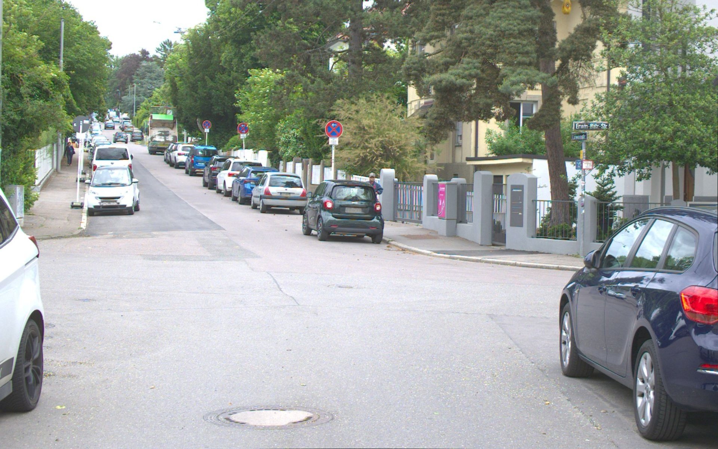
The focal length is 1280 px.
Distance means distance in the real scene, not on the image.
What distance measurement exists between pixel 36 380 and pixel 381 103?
39663 millimetres

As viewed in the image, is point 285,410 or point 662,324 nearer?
point 662,324

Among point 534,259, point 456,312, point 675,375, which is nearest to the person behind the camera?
point 675,375

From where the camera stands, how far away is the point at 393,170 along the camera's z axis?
140 ft

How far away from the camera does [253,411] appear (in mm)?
8945

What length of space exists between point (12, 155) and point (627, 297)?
83.8ft

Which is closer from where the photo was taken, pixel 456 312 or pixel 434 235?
pixel 456 312

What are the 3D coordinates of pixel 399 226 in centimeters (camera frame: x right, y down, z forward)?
(127, 20, 3836)

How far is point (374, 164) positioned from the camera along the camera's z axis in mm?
48212

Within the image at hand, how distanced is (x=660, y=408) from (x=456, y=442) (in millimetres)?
1337

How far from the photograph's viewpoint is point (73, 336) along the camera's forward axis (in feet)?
41.0

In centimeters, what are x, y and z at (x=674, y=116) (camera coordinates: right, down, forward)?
(668, -216, 2698)

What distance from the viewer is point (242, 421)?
8626 millimetres

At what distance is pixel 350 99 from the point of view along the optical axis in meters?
50.2

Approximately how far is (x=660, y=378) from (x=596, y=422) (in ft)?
3.03

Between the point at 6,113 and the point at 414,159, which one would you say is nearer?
the point at 6,113

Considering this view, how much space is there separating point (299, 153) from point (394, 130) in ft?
47.9

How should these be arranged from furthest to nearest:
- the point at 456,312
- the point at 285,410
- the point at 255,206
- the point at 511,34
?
the point at 255,206, the point at 511,34, the point at 456,312, the point at 285,410

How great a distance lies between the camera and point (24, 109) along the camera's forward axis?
3248cm

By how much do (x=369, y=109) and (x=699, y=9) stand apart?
20.8 metres

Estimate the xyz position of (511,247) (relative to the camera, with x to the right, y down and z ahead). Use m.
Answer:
(3.79, 0.67, 31.31)

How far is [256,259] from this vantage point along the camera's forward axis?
24335mm

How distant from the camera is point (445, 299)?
1781 cm
